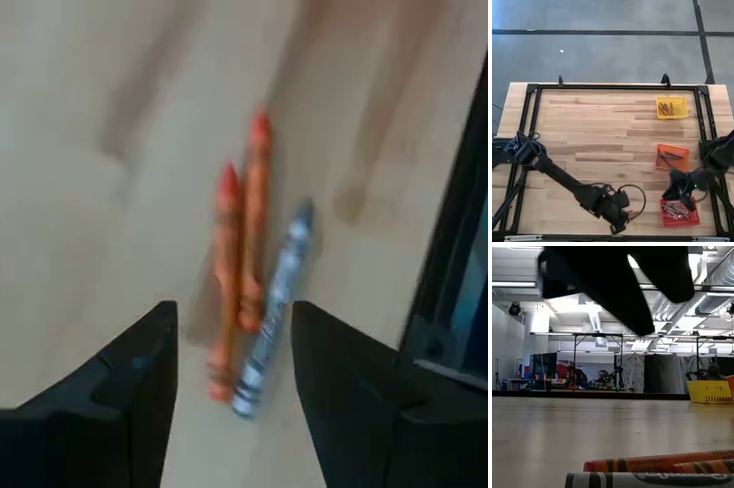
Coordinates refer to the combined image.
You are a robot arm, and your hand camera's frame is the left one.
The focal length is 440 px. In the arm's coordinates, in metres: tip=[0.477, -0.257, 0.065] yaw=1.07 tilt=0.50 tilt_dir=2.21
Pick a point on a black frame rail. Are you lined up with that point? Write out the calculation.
Black frame rail: pixel (468, 177)
Going straight down, the gripper lands at: (188, 312)
Error right in the image ~ 0.134 m
Error up in the image ~ 0.062 m
Image right, in the arm's axes = (cos(yaw), sin(yaw)) = (cos(1.07), sin(1.07)) = (0.480, 0.877)
Image up, in the arm's axes = (-sin(yaw), cos(yaw)) = (-0.877, 0.480)
Move = error right * image right + error up * image up = 0.134 * (0.480, 0.877) + 0.062 * (-0.877, 0.480) = (0.010, 0.147) m
New position = tip + move = (0.477, -0.257) + (0.010, 0.147) = (0.487, -0.110) m
Distance to move = sqrt(0.010**2 + 0.147**2) = 0.147 m
Lined up (within 0.02 m)? 0.147 >= 0.02, so no
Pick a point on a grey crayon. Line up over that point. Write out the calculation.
Grey crayon: pixel (276, 305)
Going straight down, the gripper lands at: (188, 312)
Error right in the image ~ 0.034 m
Error up in the image ~ 0.003 m
Image right, in the arm's axes = (cos(yaw), sin(yaw)) = (cos(1.07), sin(1.07)) = (0.480, 0.877)
Image up, in the arm's axes = (-sin(yaw), cos(yaw)) = (-0.877, 0.480)
Move = error right * image right + error up * image up = 0.034 * (0.480, 0.877) + 0.003 * (-0.877, 0.480) = (0.014, 0.031) m
New position = tip + move = (0.477, -0.257) + (0.014, 0.031) = (0.491, -0.226) m
Distance to move = sqrt(0.014**2 + 0.031**2) = 0.034 m
Lined up already (within 0.02 m)? 0.034 >= 0.02, so no
